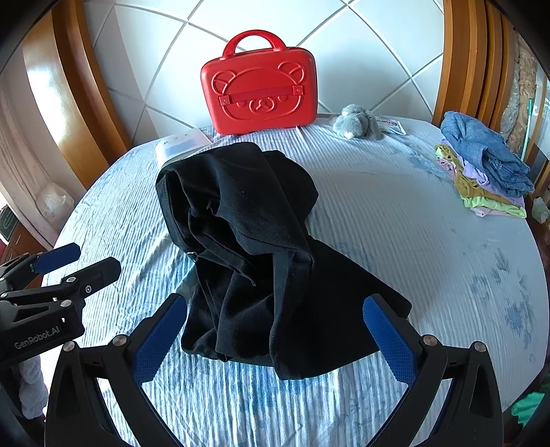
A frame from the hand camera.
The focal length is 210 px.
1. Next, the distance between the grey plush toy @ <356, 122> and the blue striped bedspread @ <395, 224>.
11.5 inches
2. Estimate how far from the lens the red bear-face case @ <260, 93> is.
17.6 inches
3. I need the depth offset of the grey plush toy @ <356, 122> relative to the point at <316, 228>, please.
4.5 inches
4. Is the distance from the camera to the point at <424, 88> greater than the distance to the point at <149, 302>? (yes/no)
yes
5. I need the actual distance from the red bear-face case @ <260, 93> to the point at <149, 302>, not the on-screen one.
20.4 inches
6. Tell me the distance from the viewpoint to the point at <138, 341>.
2.7 inches
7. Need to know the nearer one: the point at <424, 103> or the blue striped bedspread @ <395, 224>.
the blue striped bedspread @ <395, 224>
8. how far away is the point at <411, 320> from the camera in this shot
8.9 inches
